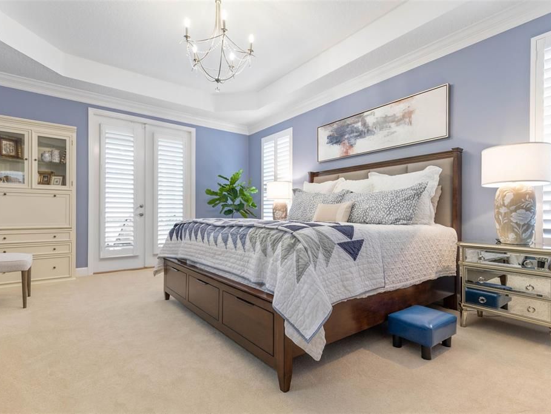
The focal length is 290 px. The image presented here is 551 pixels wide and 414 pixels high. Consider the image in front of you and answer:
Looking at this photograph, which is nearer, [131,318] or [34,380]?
[34,380]

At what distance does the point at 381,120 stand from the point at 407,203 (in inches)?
55.0

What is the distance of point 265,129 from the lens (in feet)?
18.0

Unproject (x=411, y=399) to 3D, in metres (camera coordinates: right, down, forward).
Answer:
(0.64, 0.91, 1.38)

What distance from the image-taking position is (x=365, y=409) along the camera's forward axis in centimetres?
131

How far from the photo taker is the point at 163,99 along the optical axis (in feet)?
14.7

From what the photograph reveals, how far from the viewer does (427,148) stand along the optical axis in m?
3.09

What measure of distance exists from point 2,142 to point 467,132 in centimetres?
510

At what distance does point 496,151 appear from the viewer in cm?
219

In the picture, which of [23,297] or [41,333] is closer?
[41,333]

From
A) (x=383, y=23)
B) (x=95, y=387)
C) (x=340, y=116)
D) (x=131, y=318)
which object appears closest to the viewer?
(x=95, y=387)

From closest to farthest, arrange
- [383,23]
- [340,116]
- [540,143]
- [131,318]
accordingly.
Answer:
[540,143] → [131,318] → [383,23] → [340,116]

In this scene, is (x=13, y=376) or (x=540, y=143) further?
(x=540, y=143)

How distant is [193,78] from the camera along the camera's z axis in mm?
4365

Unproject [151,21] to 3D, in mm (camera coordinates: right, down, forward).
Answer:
(-1290, -1920, 3023)

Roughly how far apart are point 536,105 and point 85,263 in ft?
17.6

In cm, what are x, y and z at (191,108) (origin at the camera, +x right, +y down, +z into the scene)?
(-139, -162, 482)

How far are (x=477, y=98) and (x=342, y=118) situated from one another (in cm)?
160

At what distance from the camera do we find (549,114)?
230 cm

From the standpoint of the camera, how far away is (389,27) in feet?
9.57

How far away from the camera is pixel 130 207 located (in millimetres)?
4572

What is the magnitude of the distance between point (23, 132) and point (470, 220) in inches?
199

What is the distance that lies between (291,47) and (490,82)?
6.91 feet
